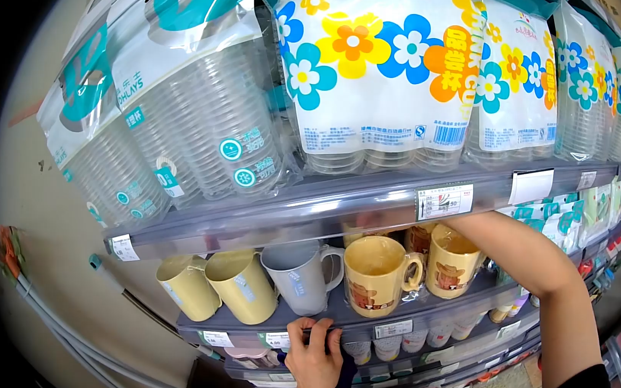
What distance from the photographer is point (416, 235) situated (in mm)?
357

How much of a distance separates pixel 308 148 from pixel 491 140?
0.169 m

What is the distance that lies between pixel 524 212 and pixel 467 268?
6.78 inches

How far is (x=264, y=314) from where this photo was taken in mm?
337

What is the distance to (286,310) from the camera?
0.356 metres

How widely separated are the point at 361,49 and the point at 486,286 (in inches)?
15.19

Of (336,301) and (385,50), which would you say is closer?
(385,50)

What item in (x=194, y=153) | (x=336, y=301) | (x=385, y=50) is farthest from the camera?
(x=336, y=301)

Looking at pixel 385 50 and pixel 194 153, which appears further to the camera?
pixel 194 153

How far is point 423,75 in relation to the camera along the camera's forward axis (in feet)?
0.441

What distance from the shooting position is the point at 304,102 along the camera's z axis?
160 mm

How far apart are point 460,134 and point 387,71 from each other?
0.087 metres

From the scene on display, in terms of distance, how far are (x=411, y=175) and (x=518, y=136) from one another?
0.127 metres

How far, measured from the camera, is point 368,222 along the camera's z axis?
1.099 feet

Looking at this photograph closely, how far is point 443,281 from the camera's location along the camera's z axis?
281 mm

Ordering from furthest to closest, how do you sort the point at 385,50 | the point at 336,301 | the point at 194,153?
the point at 336,301
the point at 194,153
the point at 385,50

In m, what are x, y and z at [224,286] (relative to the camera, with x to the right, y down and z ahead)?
(-0.126, 0.127, 0.301)

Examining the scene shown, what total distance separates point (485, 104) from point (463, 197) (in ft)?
0.302

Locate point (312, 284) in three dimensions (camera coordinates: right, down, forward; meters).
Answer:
(0.001, 0.128, 0.318)

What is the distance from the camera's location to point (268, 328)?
1.097 ft

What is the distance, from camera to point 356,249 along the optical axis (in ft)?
1.081

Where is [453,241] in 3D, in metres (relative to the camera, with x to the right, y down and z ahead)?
(0.218, 0.071, 0.308)
